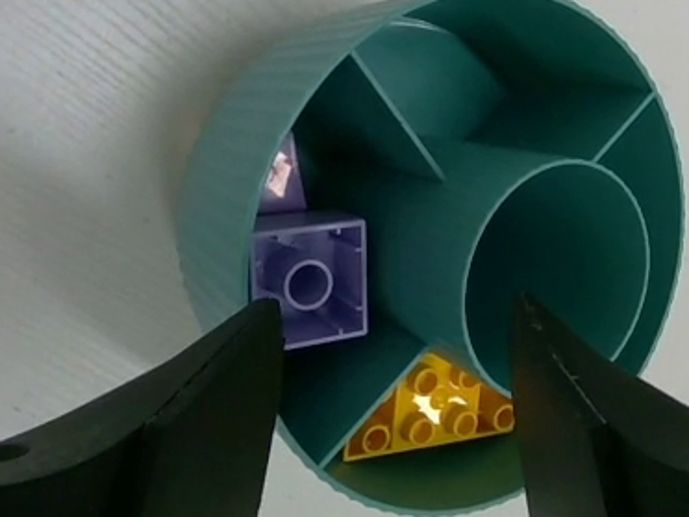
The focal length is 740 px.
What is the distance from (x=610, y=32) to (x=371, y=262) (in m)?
0.094

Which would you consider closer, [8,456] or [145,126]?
[8,456]

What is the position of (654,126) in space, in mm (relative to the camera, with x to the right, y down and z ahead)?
(97, -41, 218)

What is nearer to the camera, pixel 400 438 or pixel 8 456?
pixel 8 456

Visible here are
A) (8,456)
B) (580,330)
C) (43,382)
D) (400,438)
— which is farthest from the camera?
(43,382)

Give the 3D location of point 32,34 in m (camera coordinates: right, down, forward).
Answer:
(-0.093, -0.067, 0.224)

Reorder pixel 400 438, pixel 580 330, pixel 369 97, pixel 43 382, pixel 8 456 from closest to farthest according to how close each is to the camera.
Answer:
pixel 8 456, pixel 369 97, pixel 580 330, pixel 400 438, pixel 43 382

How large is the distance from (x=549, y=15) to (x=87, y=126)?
14.5 centimetres

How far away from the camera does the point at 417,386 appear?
0.222 m

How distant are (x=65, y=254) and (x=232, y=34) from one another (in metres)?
0.090

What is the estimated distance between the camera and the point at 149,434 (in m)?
0.084

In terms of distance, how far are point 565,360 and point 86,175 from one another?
0.598ft

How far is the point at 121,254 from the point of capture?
9.83 inches

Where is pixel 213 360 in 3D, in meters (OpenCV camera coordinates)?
(-0.019, 0.015, 0.110)

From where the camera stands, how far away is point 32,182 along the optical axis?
23.3 cm

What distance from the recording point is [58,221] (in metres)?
0.239

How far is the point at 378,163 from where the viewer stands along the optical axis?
20.7 centimetres

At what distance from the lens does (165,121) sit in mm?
246

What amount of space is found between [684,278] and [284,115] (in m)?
0.291

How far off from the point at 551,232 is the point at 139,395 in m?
0.148

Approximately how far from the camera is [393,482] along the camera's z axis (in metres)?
0.217

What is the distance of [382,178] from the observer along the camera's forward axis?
8.11 inches

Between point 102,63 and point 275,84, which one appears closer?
point 275,84
